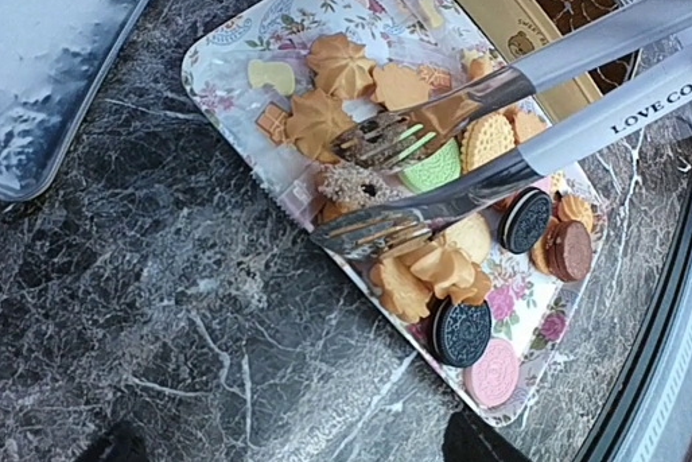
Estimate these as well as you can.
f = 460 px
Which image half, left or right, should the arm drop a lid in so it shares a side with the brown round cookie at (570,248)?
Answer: Right
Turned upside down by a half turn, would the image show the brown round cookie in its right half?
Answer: No
